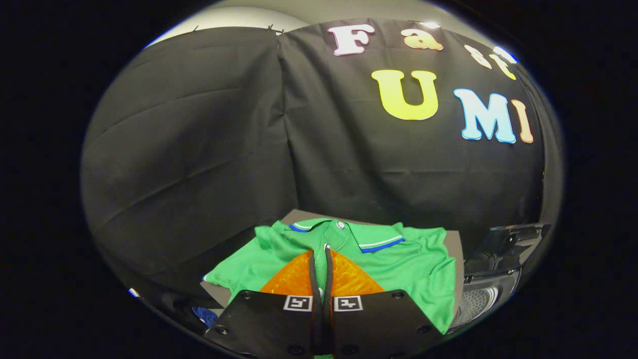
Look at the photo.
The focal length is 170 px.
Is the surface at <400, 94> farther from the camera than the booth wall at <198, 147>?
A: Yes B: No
A
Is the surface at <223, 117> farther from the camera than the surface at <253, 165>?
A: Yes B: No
B
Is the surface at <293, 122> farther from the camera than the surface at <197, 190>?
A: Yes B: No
A
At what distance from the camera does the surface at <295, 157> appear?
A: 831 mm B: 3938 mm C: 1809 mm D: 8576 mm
A
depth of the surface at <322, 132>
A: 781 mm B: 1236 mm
A
